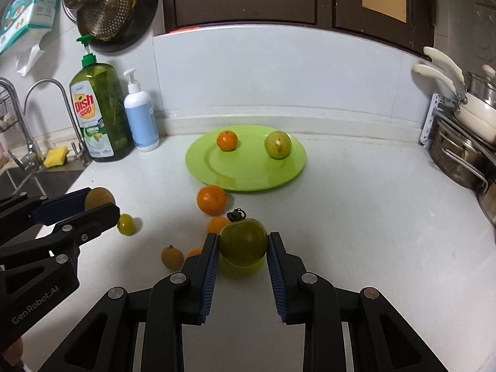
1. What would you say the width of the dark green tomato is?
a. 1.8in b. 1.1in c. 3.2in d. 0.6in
b
